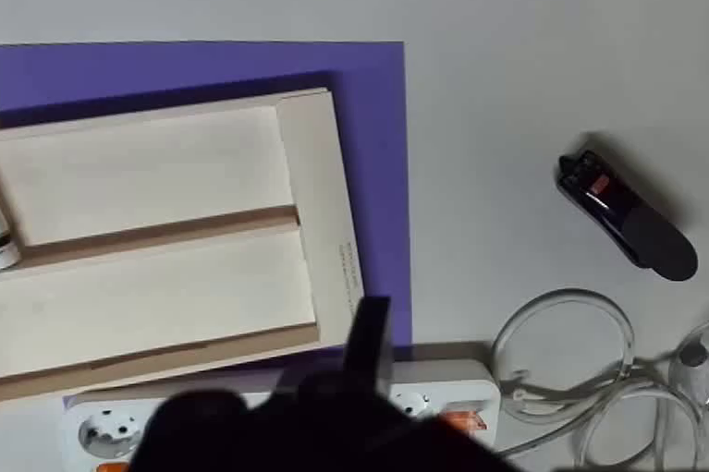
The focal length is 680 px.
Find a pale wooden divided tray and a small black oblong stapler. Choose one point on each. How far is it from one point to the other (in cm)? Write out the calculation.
Pale wooden divided tray: pixel (324, 188), depth ~ 47.1 cm
Small black oblong stapler: pixel (626, 216), depth ~ 50.5 cm
Difference in the image plane ~ 21.9 cm
Depth difference = 50.5 - 47.1 = 3.4 cm
Distance = sqrt(difference in the image plane**2 + depth difference**2) = sqrt(21.9**2 + 3.4**2) = 22.2 cm
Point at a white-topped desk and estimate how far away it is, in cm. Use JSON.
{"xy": [502, 88], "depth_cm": 49.0}
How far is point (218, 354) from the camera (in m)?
0.489
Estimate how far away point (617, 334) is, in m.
0.597
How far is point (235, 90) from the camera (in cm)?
44.3
